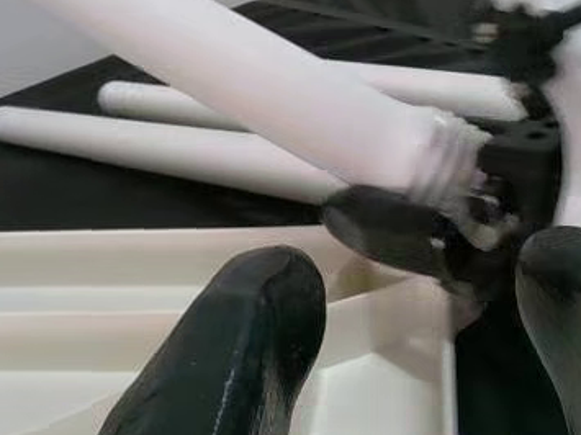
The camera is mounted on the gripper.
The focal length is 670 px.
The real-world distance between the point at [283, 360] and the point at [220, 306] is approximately 1.0 cm.
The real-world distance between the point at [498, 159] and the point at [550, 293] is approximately 13.4 cm.
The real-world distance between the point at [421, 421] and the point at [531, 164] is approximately 9.5 cm.
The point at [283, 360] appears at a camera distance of 7.9 cm.
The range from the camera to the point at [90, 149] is 42.5 cm.
